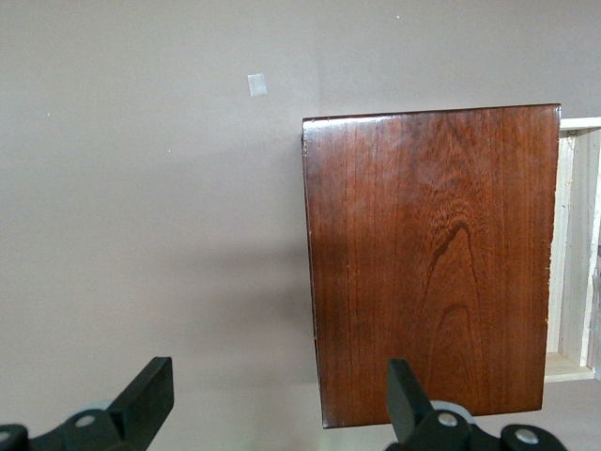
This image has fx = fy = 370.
The point at (140, 172) sits fifty-six centimetres from the camera.
The vector from the point at (112, 128) to the point at (82, 26) has a length of fourteen centimetres.
In the real scene, the point at (540, 189) and the point at (572, 64) are separated by thirty-two centimetres, point to point.
The point at (311, 374) lies at a distance from the point at (30, 118) of about sixty centimetres.
The distance from the camera to the point at (540, 189) is thirty-seven centimetres.
The distance from the camera to the point at (112, 128) is fifty-five centimetres.
Along the camera's viewing axis, the point at (572, 64) is fifty-five centimetres out.
